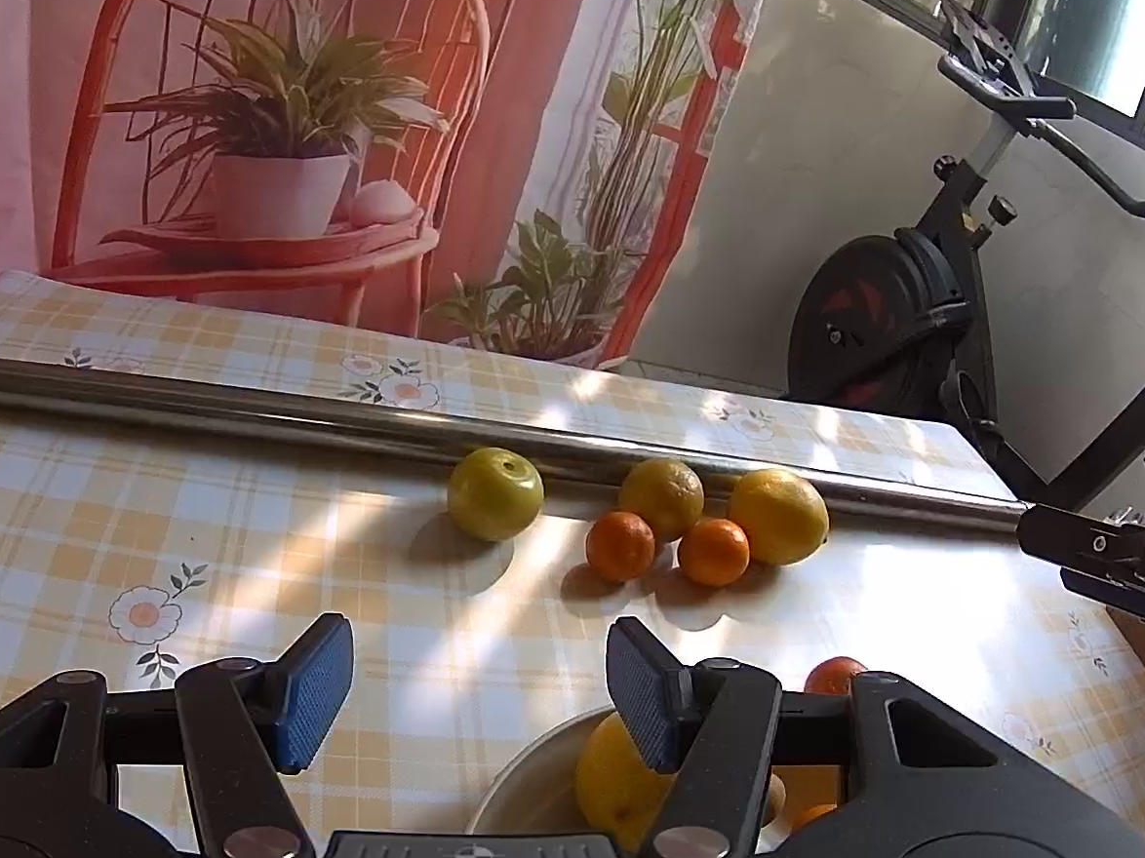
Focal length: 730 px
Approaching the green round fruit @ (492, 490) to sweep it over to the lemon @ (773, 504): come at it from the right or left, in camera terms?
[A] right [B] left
B
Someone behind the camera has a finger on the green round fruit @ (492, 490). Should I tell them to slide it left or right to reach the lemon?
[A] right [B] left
A
